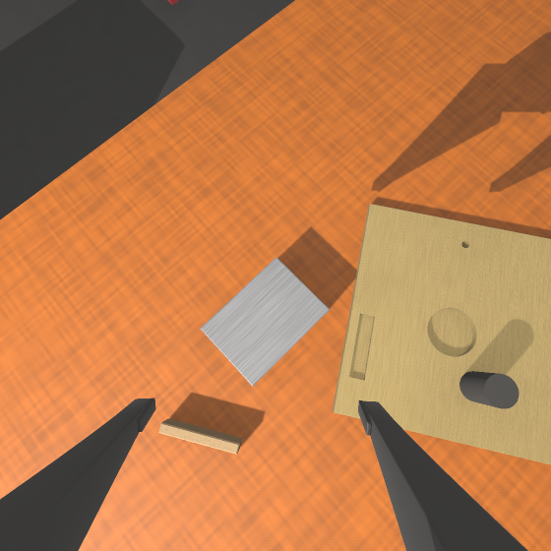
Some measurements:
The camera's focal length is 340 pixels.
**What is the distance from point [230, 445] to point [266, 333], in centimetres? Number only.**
8.1

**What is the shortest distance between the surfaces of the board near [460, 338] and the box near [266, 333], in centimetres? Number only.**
1.9

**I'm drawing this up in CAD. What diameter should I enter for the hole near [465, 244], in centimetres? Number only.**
0.6

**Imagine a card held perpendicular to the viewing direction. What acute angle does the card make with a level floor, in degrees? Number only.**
13

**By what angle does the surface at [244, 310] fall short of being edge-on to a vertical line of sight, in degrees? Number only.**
90

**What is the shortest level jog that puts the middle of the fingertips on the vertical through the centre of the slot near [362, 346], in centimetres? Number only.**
7.6

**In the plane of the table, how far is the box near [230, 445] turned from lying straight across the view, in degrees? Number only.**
14

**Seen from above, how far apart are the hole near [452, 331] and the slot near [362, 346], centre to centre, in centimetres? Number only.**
7.0

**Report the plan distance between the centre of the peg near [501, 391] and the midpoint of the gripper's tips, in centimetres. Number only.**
15.3

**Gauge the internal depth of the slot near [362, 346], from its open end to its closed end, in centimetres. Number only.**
0.4

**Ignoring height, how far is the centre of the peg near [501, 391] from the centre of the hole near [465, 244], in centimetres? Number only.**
11.0

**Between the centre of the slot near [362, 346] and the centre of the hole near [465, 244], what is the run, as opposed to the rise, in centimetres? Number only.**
12.0

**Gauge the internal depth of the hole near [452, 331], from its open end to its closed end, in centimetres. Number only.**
0.6

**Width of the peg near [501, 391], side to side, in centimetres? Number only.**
2.2

